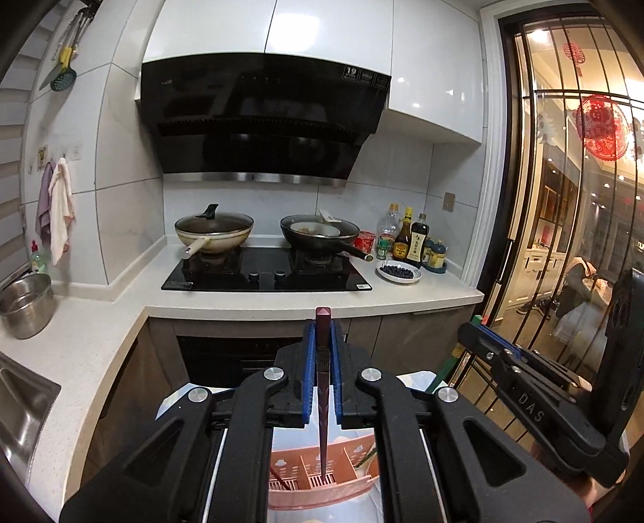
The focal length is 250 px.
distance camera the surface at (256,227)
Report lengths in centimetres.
119.9
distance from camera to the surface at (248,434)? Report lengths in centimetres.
5.0
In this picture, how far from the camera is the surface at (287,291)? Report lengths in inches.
32.3
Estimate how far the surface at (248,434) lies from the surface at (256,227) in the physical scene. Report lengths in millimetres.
1208
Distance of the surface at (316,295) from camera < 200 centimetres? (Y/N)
Y.
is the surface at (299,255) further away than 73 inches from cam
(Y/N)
N.
